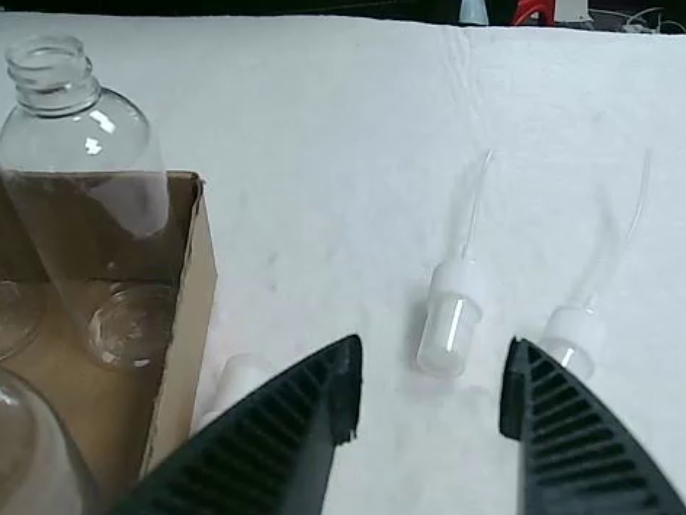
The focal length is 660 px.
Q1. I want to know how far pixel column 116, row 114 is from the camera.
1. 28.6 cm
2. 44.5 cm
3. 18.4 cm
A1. 3.

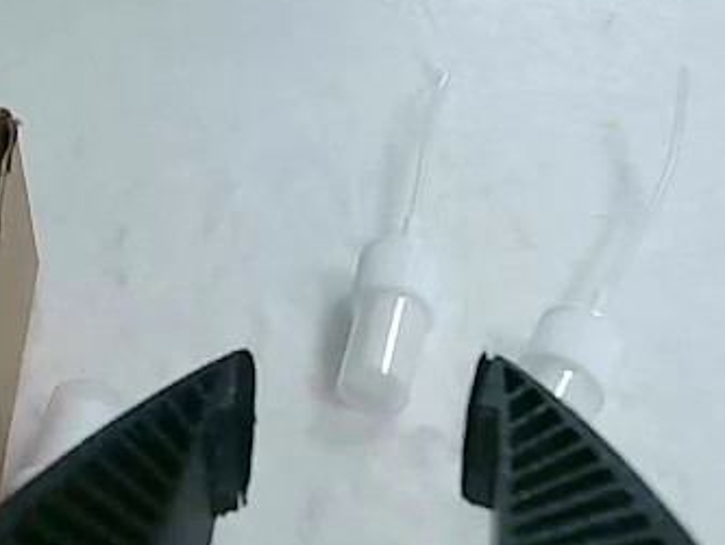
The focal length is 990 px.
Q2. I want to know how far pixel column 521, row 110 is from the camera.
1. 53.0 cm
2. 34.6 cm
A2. 2.

